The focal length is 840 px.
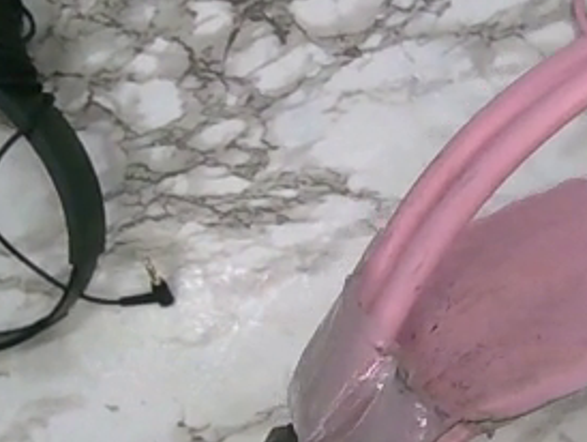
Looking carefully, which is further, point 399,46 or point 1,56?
point 399,46

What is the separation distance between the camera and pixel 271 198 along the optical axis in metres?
0.388

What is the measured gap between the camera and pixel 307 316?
0.383 metres

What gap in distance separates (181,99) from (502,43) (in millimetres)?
145

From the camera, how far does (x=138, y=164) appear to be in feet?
1.305

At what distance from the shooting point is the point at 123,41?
1.317 feet

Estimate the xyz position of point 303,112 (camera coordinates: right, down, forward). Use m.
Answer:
(0.005, -0.047, 0.387)

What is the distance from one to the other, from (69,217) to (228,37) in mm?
108

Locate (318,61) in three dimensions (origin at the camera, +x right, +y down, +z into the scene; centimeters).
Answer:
(1.2, -7.0, 38.8)

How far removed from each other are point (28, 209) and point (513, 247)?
310 millimetres

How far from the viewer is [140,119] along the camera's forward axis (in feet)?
1.307

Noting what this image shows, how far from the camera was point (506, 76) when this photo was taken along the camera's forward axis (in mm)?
374

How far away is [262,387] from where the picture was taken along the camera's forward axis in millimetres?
384

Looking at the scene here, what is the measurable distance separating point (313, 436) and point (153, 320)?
0.288m

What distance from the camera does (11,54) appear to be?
36.0 centimetres

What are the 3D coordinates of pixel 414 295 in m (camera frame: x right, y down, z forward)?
(0.018, 0.011, 0.122)

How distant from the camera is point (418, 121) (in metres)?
0.379

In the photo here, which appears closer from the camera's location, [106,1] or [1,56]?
[1,56]

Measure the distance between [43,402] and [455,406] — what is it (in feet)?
1.078

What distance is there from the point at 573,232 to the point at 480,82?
25.1 cm
